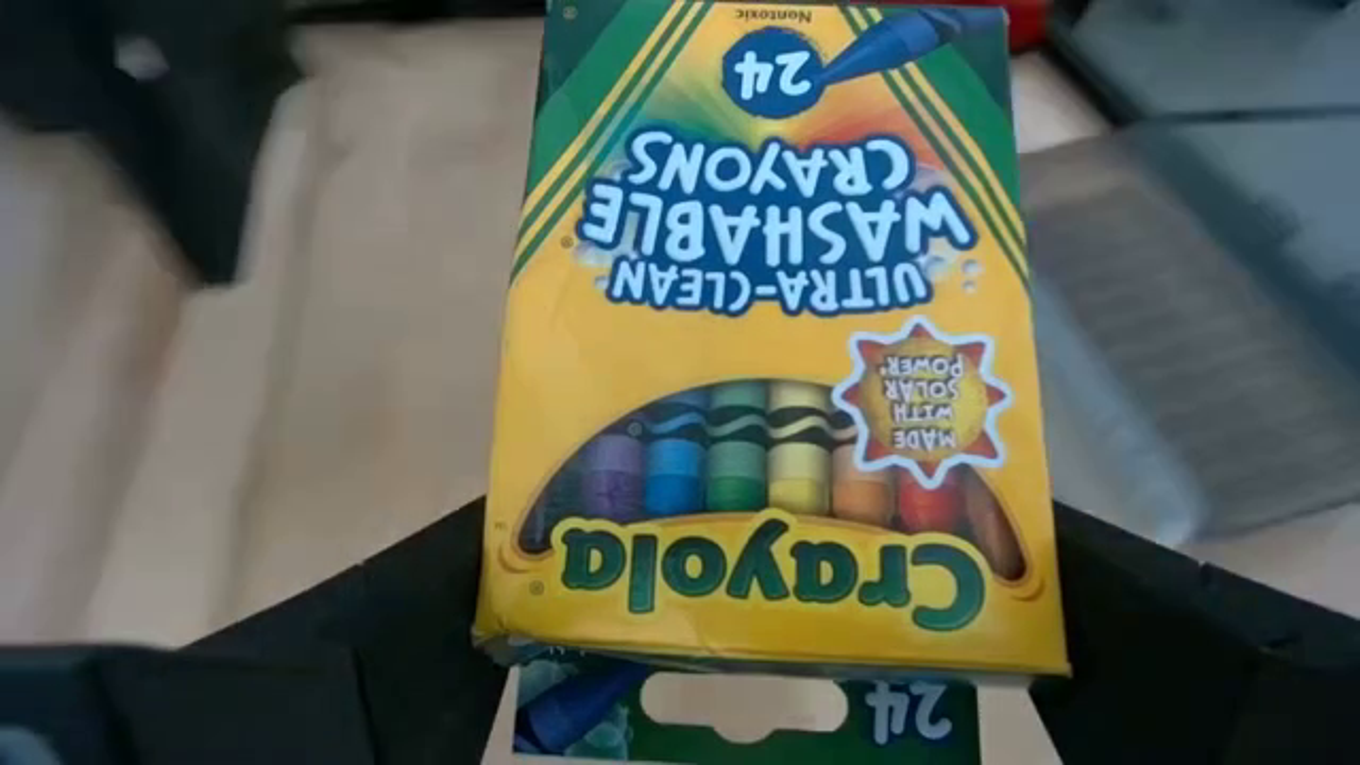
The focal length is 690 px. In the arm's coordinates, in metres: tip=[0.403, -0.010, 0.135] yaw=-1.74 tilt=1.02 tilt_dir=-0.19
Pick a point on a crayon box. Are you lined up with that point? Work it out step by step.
Crayon box: at (772, 508)
Spot straight below the gripper: (749, 503)
Gap right in the image ≈ -0.001 m
Gap up in the image ≈ -0.013 m
Image right, in the arm's axes = (cos(yaw), sin(yaw)) = (cos(-1.74), sin(-1.74)) = (-0.168, -0.986)
Image up, in the arm's axes = (-sin(yaw), cos(yaw)) = (0.986, -0.168)
Move = gap right · image right + gap up · image up = -0.001 · (-0.168, -0.986) + (-0.013) · (0.986, -0.168) = (-0.013, 0.003) m
Goal = tip + move = (0.403, -0.010) + (-0.013, 0.003) = (0.390, -0.007) m
Distance to move = √((-0.013)² + 0.003²) = 0.013 m
Lined up (within 0.02 m)? 0.013 < 0.02, so yes
